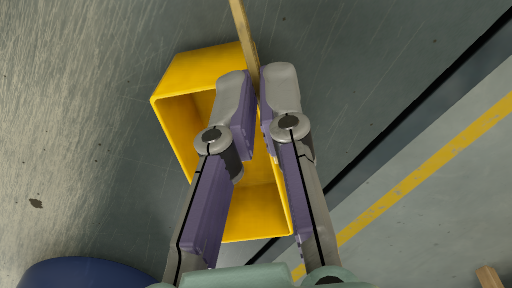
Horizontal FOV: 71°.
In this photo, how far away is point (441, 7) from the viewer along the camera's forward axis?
0.20 meters

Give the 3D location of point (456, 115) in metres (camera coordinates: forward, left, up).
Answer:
(1.302, -0.721, 0.103)

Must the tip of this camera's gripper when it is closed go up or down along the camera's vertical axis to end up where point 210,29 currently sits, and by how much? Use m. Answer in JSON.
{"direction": "up", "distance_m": 0.053}

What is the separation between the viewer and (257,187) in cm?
28.4

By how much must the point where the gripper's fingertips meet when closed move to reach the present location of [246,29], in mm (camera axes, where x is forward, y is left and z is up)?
(-5, 4, 26)

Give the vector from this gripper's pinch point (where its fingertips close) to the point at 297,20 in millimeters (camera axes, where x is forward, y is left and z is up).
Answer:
(76, -23, 57)

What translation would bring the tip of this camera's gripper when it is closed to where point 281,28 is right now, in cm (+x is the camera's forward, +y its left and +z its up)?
(7.9, -1.4, 5.3)

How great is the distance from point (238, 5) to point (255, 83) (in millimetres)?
30

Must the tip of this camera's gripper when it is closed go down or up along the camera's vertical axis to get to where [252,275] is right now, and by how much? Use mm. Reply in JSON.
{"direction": "down", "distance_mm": 36}

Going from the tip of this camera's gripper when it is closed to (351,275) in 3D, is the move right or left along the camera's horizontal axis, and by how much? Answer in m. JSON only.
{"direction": "right", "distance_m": 0.017}

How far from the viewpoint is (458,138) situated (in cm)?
136.8

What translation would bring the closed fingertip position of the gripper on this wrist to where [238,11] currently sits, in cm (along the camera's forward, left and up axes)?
(-0.9, 0.6, 3.1)

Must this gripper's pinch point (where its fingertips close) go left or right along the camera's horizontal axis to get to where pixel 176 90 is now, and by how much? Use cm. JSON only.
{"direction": "left", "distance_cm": 4.0}

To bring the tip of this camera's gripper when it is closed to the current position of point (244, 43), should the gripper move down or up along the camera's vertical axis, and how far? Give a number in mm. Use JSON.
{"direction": "up", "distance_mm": 22}

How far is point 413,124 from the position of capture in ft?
0.81

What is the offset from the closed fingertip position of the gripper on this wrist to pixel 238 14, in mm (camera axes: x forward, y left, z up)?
(-9, 6, 30)

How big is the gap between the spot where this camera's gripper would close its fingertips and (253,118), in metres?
0.004

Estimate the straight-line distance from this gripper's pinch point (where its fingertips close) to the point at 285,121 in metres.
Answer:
0.03
